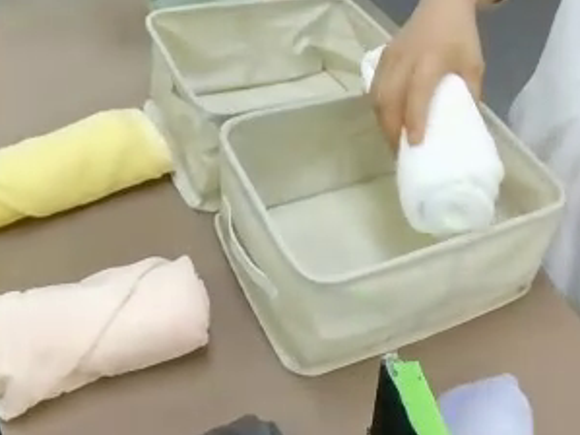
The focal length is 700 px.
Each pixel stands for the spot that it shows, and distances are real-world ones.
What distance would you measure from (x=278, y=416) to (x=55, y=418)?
19.4cm

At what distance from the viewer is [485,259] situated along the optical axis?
1.983 ft

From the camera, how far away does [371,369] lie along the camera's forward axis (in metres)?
0.64

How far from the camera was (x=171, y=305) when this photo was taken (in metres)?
0.59

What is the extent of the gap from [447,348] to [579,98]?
29.1 centimetres

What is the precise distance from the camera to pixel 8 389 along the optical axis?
1.768ft

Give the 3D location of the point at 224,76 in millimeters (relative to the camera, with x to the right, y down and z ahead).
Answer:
(-84, -183, 903)

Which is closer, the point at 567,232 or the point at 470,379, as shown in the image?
the point at 470,379

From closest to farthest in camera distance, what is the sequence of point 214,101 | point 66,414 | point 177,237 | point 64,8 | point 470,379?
point 66,414, point 470,379, point 177,237, point 214,101, point 64,8

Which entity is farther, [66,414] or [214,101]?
[214,101]

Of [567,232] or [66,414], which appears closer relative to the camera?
[66,414]

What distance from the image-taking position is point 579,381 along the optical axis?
647mm

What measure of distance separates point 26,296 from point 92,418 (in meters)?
0.12

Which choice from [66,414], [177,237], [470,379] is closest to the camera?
[66,414]

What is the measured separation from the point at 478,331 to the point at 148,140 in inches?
15.77

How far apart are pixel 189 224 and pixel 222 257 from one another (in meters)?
0.06

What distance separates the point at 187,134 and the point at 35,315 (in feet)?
0.87

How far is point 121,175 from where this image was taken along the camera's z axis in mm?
746

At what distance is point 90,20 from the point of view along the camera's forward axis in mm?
1041

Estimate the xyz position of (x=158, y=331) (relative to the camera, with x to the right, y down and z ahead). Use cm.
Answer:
(-10.9, 9.6, 58.0)

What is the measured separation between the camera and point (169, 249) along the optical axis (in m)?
0.72

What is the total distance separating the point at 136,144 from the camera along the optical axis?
745 millimetres

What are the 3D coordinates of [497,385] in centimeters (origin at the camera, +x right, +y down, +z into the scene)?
(18.4, 14.7, 59.2)
